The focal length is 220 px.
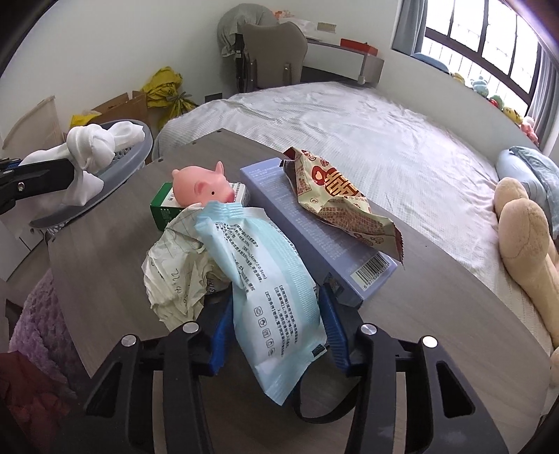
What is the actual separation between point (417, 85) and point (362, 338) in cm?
173.1

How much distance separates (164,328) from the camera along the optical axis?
0.404 ft

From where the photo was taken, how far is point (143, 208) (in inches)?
7.48

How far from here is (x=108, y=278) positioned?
0.451ft

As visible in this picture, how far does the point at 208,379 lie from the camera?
0.351ft

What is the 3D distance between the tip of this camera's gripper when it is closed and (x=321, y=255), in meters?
0.04

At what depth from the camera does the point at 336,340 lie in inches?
3.08

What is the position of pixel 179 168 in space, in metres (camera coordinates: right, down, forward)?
(-0.123, -0.080, 0.235)

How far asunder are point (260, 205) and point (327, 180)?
2.31 inches

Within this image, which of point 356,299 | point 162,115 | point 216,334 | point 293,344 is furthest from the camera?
point 162,115

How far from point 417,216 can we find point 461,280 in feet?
0.75

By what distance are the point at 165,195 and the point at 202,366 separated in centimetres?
14.6

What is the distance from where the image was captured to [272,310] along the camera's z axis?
0.09 m

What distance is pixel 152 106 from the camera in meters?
0.97

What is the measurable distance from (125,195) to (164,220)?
3.73 inches

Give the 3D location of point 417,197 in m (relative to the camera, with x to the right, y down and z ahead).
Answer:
(0.309, -0.082, 0.407)

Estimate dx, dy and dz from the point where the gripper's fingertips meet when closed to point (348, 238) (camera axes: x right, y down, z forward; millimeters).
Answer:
(48, -33, 18)

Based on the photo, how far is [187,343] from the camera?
0.07 m

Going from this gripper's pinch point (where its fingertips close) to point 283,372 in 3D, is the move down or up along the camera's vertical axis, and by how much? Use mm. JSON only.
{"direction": "down", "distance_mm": 33}

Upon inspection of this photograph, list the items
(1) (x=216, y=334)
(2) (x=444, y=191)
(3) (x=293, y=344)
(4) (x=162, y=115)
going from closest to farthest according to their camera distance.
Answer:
(1) (x=216, y=334)
(3) (x=293, y=344)
(2) (x=444, y=191)
(4) (x=162, y=115)

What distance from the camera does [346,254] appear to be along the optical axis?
0.457 ft

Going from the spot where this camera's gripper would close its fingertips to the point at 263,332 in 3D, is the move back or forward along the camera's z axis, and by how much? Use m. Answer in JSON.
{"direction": "back", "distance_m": 0.041}

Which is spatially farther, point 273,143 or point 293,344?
point 273,143

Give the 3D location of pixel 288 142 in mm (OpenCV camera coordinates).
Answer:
(21, -214, 472)

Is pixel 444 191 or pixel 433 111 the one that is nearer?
pixel 444 191

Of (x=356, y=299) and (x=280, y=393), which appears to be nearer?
(x=280, y=393)

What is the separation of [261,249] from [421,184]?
1.694ft
